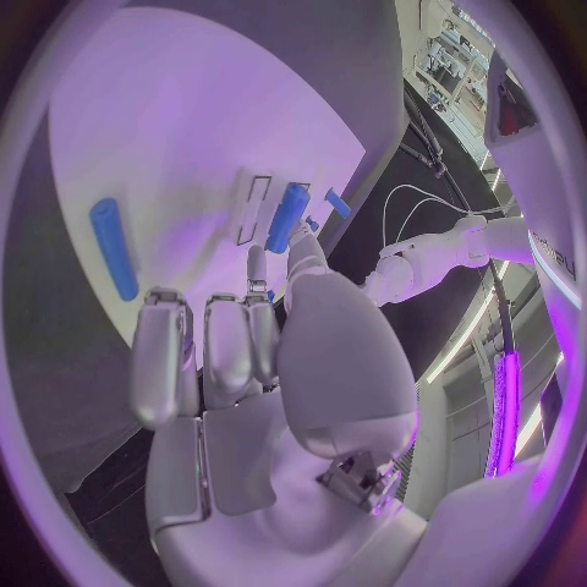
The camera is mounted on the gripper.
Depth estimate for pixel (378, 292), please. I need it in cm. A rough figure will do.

32

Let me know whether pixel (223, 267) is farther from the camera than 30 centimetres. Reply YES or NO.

NO

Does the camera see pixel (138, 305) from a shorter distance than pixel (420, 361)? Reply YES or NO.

YES

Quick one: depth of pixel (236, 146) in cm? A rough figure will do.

9

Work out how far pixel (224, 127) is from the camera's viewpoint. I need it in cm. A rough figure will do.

7

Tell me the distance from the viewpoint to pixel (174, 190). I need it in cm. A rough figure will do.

7

